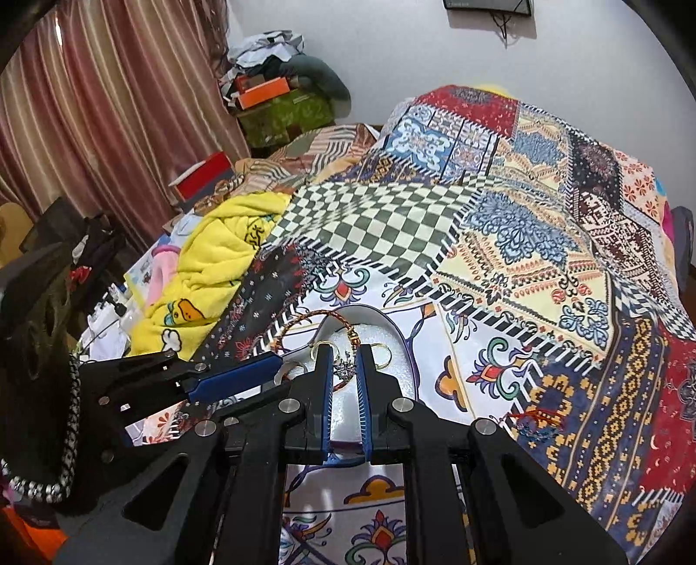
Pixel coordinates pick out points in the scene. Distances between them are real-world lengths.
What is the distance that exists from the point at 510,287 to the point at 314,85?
63.16 inches

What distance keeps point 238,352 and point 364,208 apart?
192 mm

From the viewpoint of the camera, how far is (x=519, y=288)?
17.5 centimetres

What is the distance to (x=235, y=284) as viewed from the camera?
411mm

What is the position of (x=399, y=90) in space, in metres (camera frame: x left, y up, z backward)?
(-0.327, 1.070, -1.142)

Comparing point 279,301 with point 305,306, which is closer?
point 305,306

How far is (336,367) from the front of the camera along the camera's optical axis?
17.1 cm

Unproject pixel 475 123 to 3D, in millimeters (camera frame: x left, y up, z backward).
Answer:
(-293, 356, -446)

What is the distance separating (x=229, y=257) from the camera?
424 mm

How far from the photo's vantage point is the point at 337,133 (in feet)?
2.97

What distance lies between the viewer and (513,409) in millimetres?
147

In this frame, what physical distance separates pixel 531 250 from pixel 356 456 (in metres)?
0.21

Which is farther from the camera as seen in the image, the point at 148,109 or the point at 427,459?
the point at 148,109

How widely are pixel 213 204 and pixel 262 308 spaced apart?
65.4 centimetres

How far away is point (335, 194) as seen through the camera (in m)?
0.35

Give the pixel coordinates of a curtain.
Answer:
(108,108)

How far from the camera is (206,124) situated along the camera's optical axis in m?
1.32

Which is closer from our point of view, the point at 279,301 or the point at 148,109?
the point at 279,301
